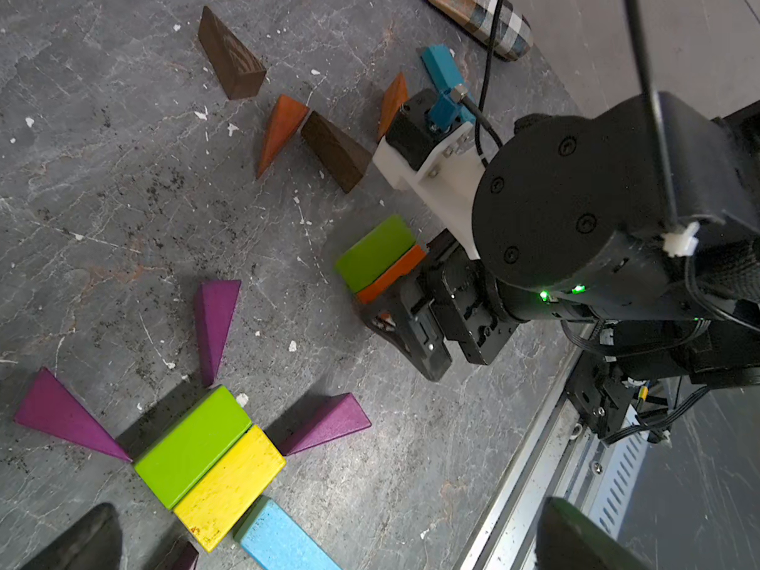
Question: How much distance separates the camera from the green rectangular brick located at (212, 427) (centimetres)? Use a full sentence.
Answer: The depth of the green rectangular brick located at (212, 427) is 23.6 cm.

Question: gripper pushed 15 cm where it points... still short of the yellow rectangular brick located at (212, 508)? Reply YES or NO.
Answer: NO.

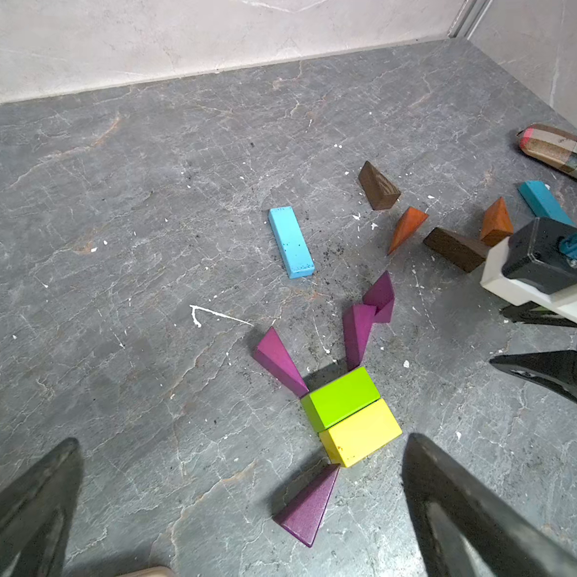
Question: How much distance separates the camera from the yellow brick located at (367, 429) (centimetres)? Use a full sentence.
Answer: The depth of the yellow brick located at (367, 429) is 27.0 cm.

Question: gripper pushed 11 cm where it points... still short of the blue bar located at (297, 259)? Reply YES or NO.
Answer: YES.

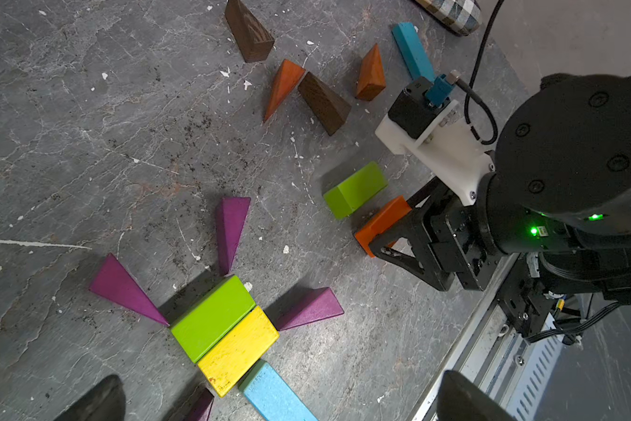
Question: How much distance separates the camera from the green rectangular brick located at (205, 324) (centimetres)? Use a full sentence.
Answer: The depth of the green rectangular brick located at (205, 324) is 23.0 cm.

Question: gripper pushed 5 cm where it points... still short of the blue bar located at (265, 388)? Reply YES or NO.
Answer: YES.

